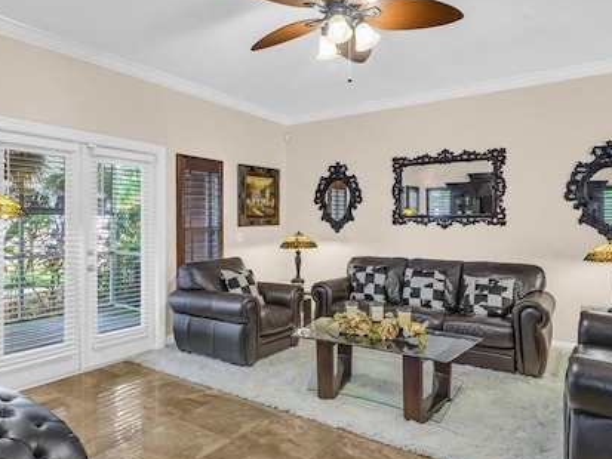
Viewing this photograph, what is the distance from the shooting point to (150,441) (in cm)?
268

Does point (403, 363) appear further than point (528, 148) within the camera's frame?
No

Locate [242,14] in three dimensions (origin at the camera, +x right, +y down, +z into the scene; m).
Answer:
(-0.48, -1.59, 3.23)

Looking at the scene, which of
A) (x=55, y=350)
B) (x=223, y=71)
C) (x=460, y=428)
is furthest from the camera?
(x=223, y=71)

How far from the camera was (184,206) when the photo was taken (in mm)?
4858

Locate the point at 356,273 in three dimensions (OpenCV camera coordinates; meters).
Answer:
(0.57, 0.51, 5.28)

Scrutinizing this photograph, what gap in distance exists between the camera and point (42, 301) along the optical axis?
11.7 ft

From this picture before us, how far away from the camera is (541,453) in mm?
2718

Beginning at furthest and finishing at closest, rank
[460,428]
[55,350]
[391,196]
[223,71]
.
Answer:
[391,196] → [223,71] → [55,350] → [460,428]

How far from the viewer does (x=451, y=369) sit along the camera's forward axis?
12.5ft

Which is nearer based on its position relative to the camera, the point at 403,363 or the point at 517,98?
the point at 403,363

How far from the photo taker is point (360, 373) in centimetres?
384

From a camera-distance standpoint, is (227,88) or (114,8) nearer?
(114,8)

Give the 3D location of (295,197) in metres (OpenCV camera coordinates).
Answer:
(-0.17, -0.47, 6.51)

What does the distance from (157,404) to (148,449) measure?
64 cm

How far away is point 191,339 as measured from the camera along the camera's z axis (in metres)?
4.31

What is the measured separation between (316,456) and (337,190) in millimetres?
4024

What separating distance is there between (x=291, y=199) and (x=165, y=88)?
2.54 meters

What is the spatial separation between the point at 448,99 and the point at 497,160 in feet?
2.97

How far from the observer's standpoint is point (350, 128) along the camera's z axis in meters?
6.04

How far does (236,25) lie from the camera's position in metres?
3.44

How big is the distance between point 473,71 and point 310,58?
5.71 ft

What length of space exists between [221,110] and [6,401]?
4.15 m
